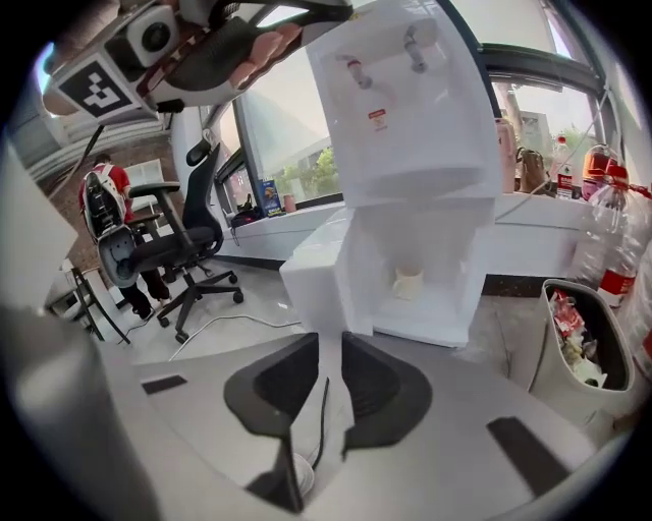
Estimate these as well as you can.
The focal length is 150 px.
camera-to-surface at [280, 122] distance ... 36.8 inches
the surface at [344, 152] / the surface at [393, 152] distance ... 3.8 inches
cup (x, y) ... [408, 284]
